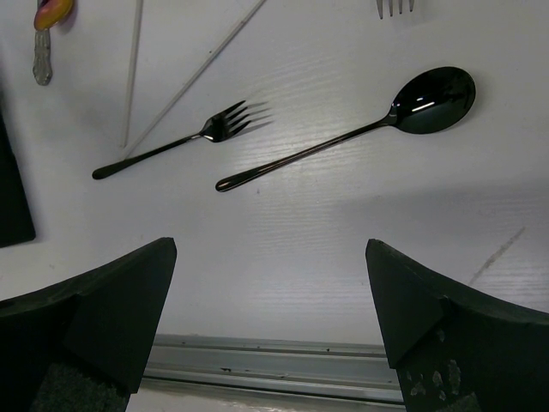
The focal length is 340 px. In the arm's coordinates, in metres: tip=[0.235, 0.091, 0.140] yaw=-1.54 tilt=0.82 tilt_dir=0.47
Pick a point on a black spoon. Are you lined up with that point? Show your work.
Black spoon: at (435, 100)
Going straight down, the gripper lands at: (342, 206)
Error right in the image ≈ 0.062 m
Error up in the image ≈ 0.073 m
Image right, in the arm's axes = (cos(yaw), sin(yaw)) = (cos(-1.54), sin(-1.54)) = (0.031, -1.000)
Image up, in the arm's axes = (-sin(yaw), cos(yaw)) = (1.000, 0.031)
Move = error right × image right + error up × image up = 0.062 × (0.031, -1.000) + 0.073 × (1.000, 0.031) = (0.075, -0.060) m
Goal = tip + move = (0.235, 0.091) + (0.075, -0.060) = (0.310, 0.031) m
Distance to move = √(0.075² + (-0.060)²) = 0.096 m
Lined up (within 0.02 m)? 0.096 ≥ 0.02, so no
